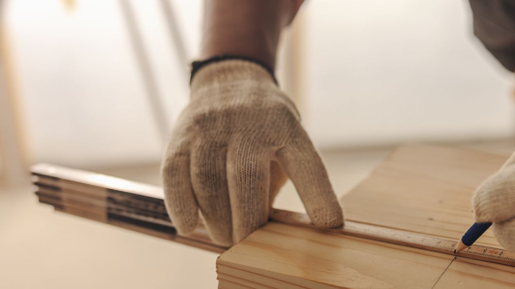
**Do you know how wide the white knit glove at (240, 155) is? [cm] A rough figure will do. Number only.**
13

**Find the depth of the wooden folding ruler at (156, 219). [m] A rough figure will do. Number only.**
0.69

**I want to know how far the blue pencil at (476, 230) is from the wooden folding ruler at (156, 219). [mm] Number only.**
298

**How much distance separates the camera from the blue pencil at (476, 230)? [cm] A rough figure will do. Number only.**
57

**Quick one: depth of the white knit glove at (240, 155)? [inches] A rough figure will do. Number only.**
25

